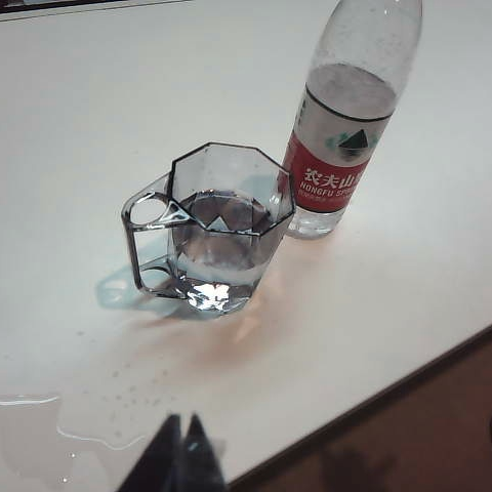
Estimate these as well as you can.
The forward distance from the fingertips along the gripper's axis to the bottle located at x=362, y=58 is 23 centimetres.
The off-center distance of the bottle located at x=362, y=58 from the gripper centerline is 8 centimetres to the right.
